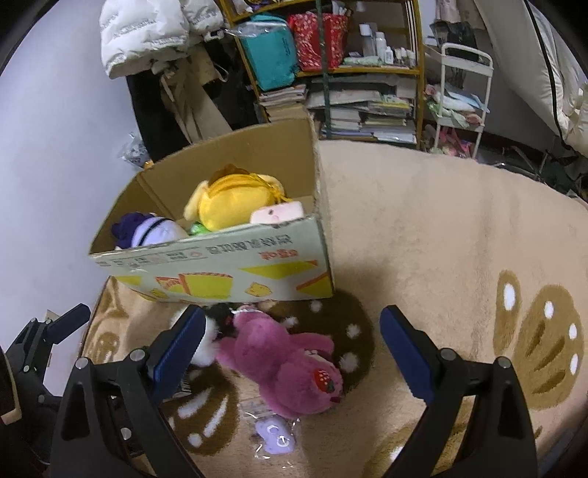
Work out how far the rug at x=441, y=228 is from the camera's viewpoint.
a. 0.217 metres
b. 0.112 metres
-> a. 0.217 metres
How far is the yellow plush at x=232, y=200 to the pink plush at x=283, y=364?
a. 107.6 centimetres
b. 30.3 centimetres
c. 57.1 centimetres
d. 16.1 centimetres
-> d. 16.1 centimetres
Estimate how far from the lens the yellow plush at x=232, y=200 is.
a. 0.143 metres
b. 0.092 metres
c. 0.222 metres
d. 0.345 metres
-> c. 0.222 metres
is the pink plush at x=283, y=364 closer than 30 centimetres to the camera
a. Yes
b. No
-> a. Yes
